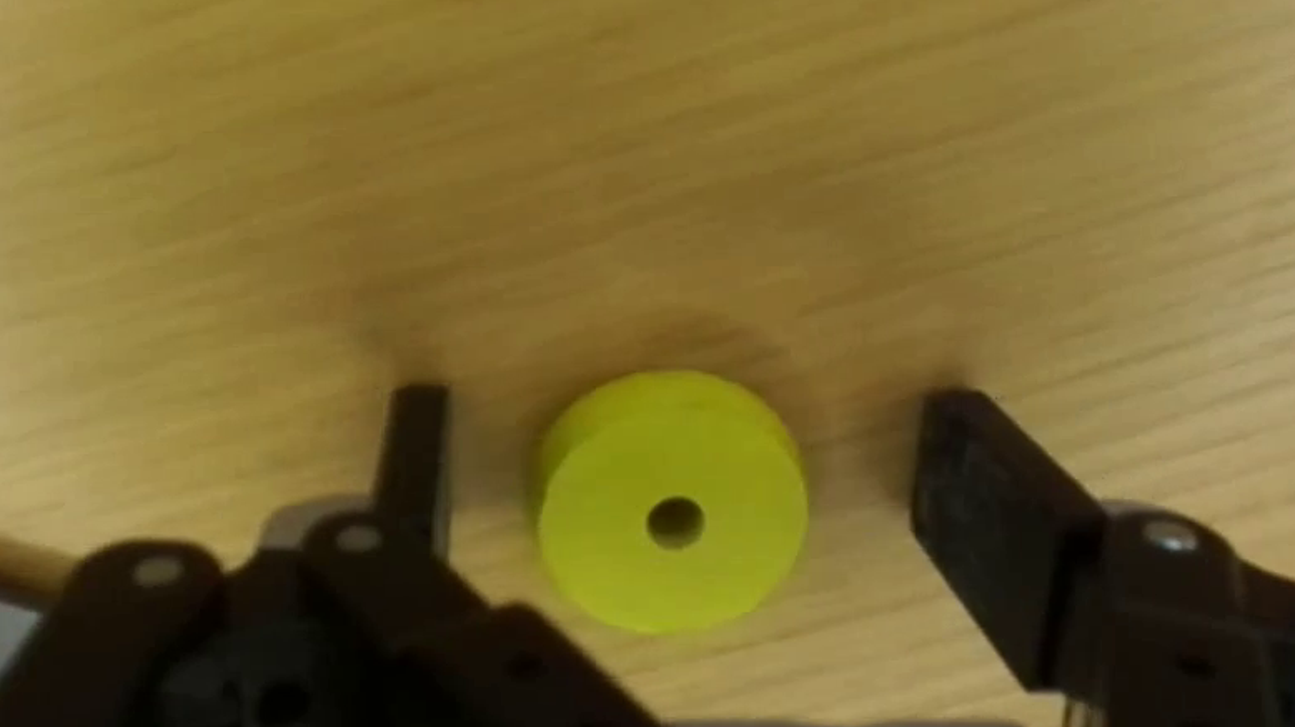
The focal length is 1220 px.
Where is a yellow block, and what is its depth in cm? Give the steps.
Location: (666, 493)
Endpoints: (536, 515), (804, 486)
Apparent size = √((804 - 536)² + (515 - 486)²) = 270 px
True size ≈ 3.6 cm
Distance from the camera = focal length × true size / apparent size = 1220 × 3.6 / 270 = 16.3 cm
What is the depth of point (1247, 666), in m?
0.094
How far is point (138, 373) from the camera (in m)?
0.165
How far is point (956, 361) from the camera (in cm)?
16.4
